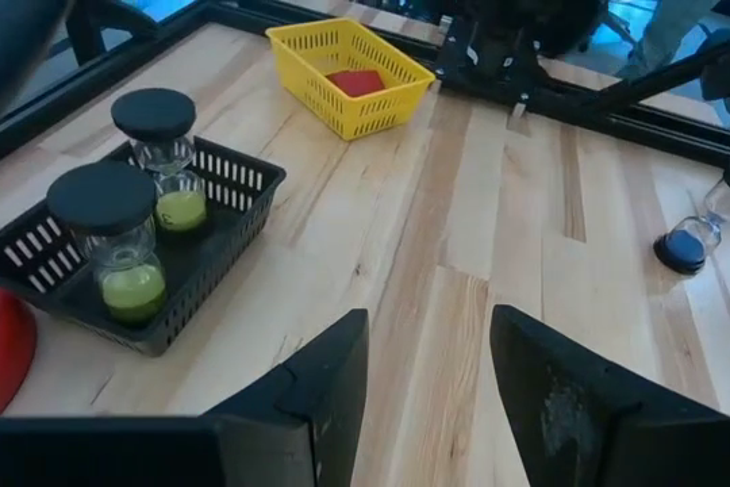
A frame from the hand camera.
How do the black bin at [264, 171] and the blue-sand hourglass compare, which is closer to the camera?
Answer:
The black bin.
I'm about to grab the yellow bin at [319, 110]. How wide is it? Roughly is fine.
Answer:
17 cm.
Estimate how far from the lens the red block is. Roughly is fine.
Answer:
47 cm.
